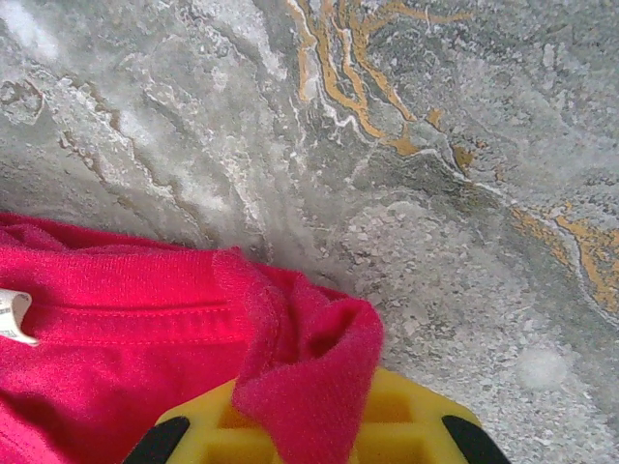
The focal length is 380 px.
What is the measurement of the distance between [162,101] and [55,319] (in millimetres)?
76

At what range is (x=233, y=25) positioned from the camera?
111 mm

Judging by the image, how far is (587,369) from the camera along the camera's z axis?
0.097 m

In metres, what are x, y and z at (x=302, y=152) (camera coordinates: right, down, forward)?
(-0.003, -0.024, 0.111)

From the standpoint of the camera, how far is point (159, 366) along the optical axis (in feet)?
0.386

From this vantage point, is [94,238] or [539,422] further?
[94,238]

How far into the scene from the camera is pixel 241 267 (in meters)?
0.106

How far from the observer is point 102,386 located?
0.123 metres

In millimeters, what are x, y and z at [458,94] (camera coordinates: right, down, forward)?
(38, -35, 96)

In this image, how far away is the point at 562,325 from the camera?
0.097 meters

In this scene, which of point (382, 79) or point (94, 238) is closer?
point (382, 79)

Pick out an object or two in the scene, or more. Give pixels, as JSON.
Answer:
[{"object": "shirt", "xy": [319, 377]}]

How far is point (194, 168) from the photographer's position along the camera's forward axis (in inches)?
4.83

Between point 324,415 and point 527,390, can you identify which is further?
point 527,390

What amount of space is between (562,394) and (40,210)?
187 mm

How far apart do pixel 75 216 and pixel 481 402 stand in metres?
0.152

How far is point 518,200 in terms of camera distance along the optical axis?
0.095m

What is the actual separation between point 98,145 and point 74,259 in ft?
0.148
